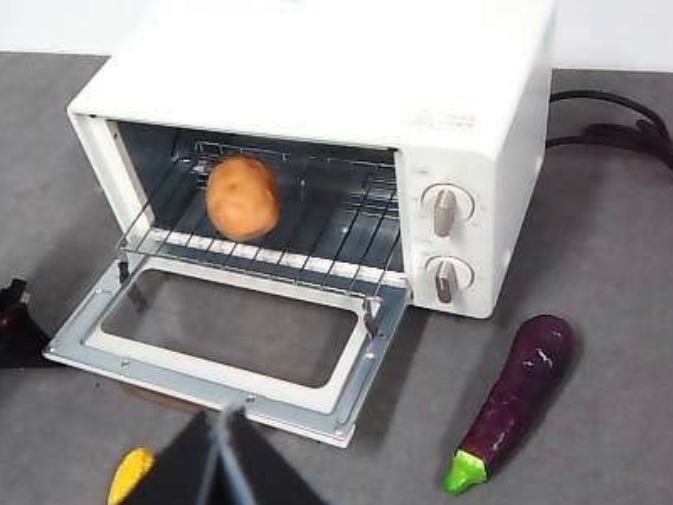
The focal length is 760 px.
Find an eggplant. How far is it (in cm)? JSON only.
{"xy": [539, 357], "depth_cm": 57.4}
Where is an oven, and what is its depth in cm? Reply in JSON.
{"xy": [392, 105], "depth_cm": 55.2}
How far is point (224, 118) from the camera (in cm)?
58.7
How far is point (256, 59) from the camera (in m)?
0.633
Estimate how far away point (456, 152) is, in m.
0.510
